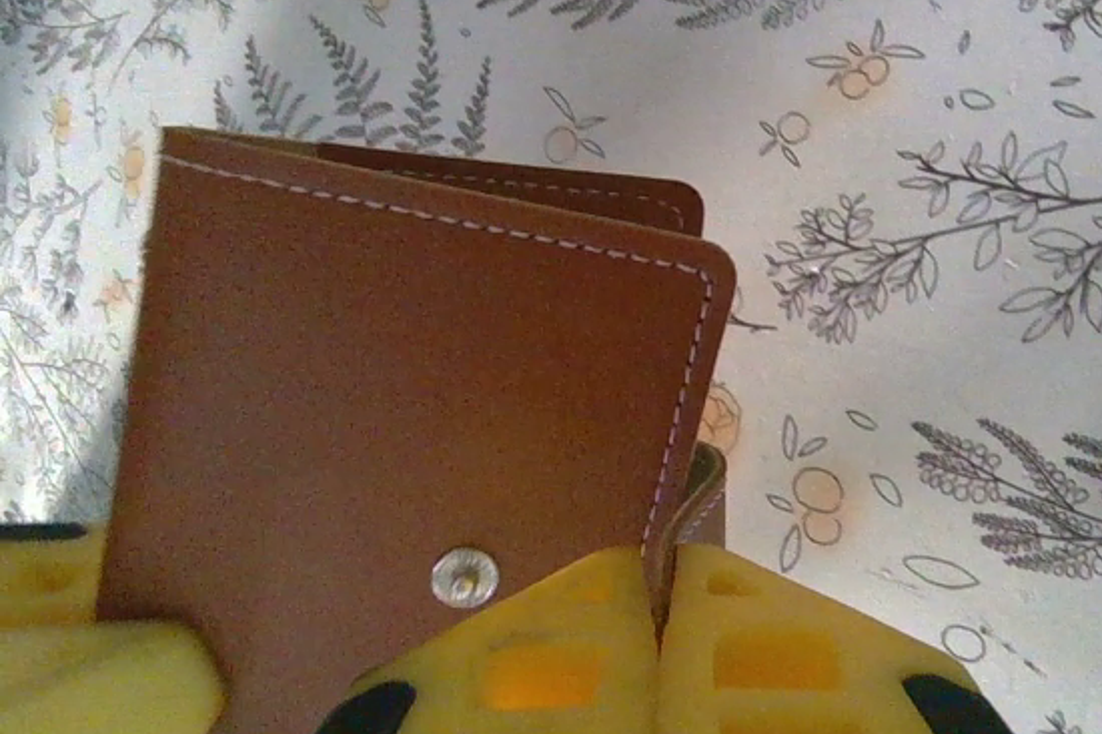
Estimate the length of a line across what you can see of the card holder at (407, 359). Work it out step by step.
True size ~ 7.3 cm
Opposite edges: (124, 436), (678, 510)
Size in pixels = sqrt((678 - 124)**2 + (510 - 436)**2) = 559 px
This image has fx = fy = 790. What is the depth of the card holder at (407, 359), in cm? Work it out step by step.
Depth = focal length * true size / size in pixels = 790 * 7.3 / 559 = 10.3 cm
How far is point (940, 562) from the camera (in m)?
0.126
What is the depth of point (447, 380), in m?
0.095
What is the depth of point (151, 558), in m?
0.105
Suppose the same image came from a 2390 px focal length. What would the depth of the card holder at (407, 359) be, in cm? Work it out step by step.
Depth = focal length * true size / size in pixels = 2390 * 7.3 / 559 = 31.2 cm
